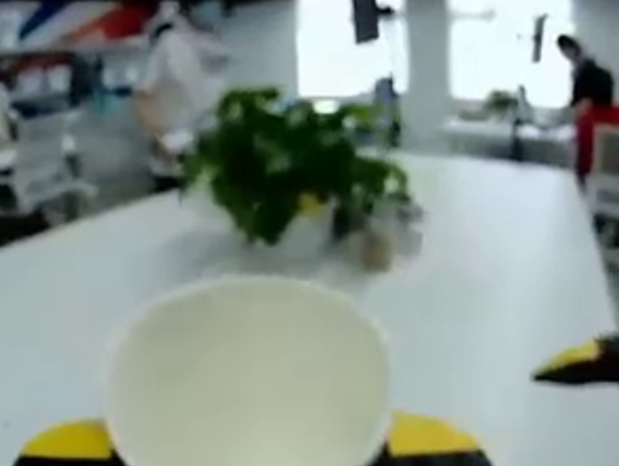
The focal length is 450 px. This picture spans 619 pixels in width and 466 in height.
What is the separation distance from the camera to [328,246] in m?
0.848

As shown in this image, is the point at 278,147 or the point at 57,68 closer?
the point at 278,147

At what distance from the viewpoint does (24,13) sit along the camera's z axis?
3953 millimetres

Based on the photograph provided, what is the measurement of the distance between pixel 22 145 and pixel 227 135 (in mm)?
2263

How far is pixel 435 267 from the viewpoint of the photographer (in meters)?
0.779

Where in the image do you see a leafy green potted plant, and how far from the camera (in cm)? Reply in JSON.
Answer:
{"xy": [292, 166], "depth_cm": 67.9}

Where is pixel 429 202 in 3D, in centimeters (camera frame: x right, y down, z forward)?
(32.7, -8.1, 118.6)

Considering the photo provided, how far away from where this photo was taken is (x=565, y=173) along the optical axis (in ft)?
5.248

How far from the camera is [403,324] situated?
0.604 metres

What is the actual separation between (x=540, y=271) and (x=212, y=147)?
0.626 meters

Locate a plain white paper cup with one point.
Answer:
[248, 420]

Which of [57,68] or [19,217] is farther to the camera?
[57,68]

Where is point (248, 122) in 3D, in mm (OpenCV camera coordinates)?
(-95, -176, 697)

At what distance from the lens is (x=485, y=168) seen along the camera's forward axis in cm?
164.3

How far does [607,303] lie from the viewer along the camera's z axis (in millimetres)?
619

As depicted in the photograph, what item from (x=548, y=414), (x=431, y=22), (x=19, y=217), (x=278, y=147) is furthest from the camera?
(x=431, y=22)

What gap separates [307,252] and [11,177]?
2.251m

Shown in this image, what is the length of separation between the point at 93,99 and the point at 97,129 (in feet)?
4.036

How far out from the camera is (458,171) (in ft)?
5.265
